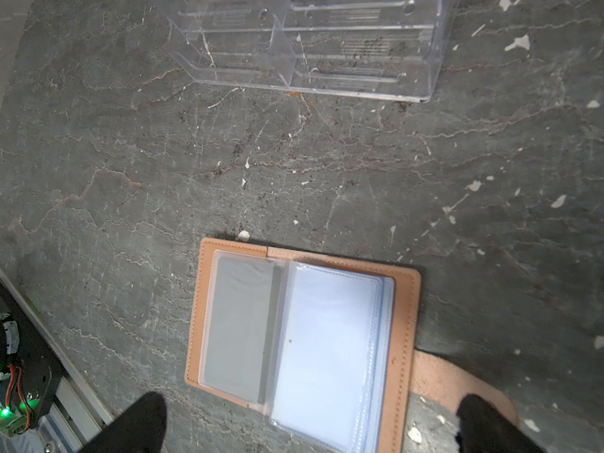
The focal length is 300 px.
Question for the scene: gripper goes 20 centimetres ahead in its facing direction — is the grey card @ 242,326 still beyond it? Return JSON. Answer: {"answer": false}
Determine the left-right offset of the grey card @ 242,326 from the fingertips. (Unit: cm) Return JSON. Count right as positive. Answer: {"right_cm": -4.8}
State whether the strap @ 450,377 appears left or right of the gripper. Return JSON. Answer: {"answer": "right"}
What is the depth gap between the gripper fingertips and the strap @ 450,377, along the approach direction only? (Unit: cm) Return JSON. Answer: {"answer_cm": 4.5}
